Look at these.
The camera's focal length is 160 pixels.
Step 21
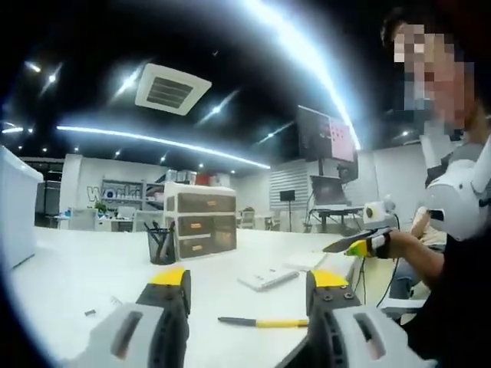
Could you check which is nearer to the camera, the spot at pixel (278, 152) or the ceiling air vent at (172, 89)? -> ceiling air vent at (172, 89)
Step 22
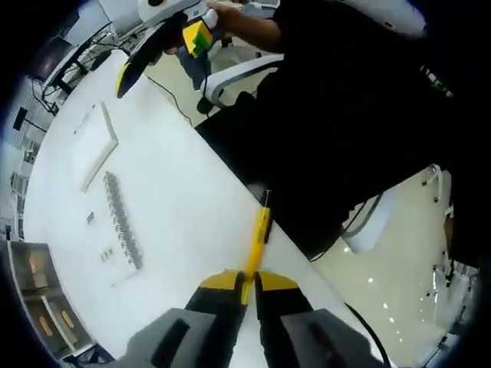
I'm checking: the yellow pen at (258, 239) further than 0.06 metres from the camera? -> yes
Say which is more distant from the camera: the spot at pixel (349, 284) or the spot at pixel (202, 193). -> spot at pixel (349, 284)
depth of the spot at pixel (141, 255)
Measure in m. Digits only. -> 0.12
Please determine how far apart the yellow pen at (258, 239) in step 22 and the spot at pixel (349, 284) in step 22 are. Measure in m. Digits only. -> 1.09
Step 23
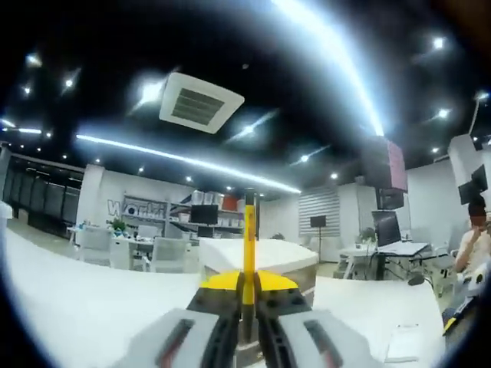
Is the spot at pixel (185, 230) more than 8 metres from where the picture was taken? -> no
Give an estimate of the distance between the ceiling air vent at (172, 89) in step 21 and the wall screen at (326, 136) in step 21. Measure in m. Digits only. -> 1.95
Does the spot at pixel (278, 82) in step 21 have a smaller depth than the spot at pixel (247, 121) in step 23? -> yes
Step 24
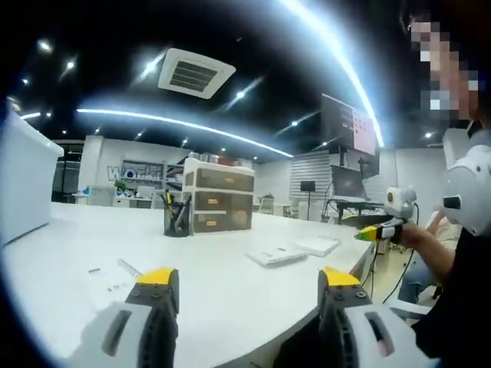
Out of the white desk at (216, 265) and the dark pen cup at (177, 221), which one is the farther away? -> dark pen cup
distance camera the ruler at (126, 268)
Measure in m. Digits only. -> 0.17
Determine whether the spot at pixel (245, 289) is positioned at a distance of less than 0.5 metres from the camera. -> yes
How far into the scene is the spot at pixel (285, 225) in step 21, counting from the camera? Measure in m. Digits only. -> 5.06
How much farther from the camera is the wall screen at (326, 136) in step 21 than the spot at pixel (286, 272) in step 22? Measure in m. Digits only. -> 0.89
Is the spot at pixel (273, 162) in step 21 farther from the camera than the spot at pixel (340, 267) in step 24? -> yes
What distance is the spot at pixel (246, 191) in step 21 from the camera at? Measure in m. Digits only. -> 6.29
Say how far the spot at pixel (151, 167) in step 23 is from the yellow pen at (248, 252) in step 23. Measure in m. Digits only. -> 4.99
